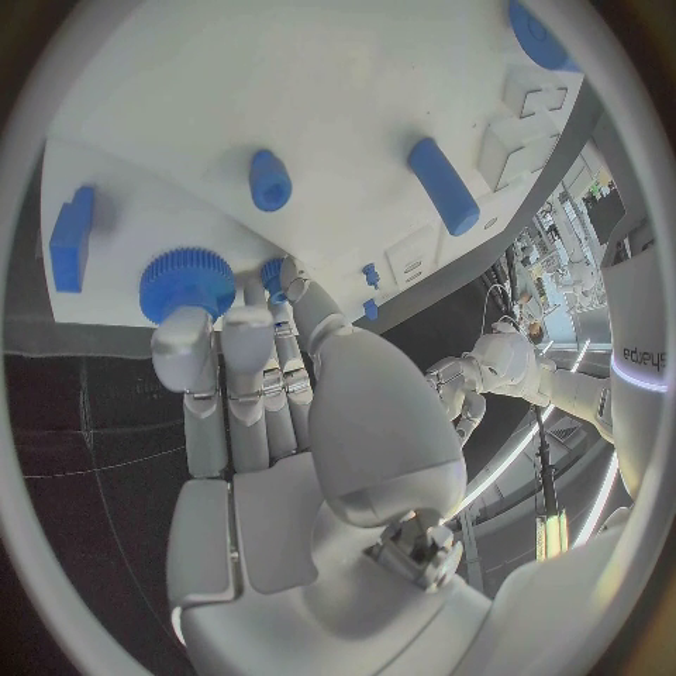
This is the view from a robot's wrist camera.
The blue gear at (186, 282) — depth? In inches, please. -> I'd estimate 3.2 inches.
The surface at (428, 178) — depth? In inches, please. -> I'd estimate 2.6 inches.
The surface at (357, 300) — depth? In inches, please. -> I'd estimate 10.5 inches.
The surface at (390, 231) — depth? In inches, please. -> I'd estimate 5.8 inches.
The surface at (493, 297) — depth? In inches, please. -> I'd estimate 24.8 inches.
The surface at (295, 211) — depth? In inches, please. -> I'd estimate 3.1 inches.
